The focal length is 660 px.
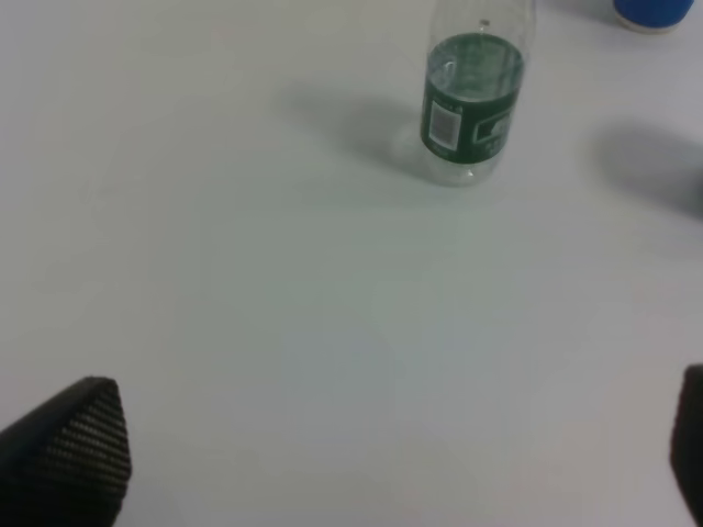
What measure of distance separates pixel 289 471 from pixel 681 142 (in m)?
0.347

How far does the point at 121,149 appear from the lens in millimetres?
456

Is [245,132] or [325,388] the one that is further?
[245,132]

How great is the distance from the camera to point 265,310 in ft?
1.252

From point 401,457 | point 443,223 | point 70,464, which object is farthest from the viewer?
point 443,223

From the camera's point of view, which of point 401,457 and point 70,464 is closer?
point 70,464

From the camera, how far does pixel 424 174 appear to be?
0.446 m

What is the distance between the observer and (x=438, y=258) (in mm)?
405

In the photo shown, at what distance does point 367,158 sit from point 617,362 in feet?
0.672

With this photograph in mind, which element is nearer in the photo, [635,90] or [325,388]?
[325,388]

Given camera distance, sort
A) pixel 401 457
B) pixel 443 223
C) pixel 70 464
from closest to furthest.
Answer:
pixel 70 464 → pixel 401 457 → pixel 443 223

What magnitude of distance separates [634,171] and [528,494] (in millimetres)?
238

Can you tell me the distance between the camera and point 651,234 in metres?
0.419

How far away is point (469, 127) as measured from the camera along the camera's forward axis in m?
0.397

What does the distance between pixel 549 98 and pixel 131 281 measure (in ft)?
1.050

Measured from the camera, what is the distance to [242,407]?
34.5 centimetres

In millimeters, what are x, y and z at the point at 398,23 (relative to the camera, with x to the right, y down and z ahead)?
(33, -198, 544)

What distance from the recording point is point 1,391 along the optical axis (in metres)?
0.347

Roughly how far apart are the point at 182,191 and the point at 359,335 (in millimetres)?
157

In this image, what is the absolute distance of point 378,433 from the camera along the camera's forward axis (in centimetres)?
33.8

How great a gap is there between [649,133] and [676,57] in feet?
0.309

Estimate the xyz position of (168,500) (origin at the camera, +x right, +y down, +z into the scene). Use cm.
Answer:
(-3.0, 3.7, 10.6)

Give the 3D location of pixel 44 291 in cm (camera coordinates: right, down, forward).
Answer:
(-18.0, 1.4, 38.7)
